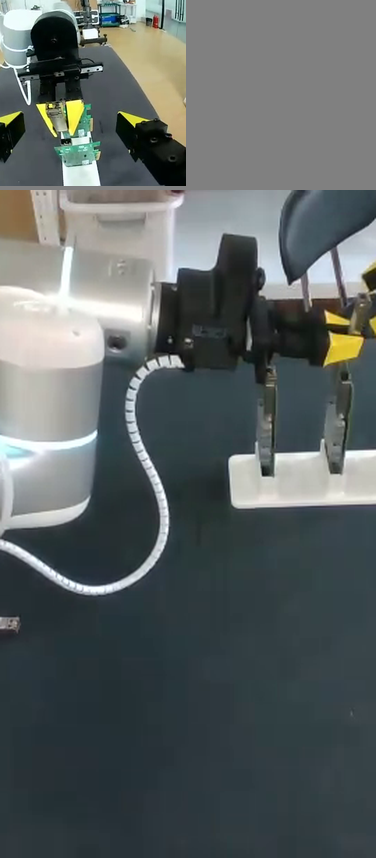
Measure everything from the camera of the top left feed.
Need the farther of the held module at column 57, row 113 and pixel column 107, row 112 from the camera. My answer is pixel column 107, row 112.
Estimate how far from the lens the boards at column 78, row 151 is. The depth is 18.4 centimetres.
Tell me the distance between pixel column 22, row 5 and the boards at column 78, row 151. Somewhere around 412.3 centimetres.
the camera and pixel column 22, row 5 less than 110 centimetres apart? no
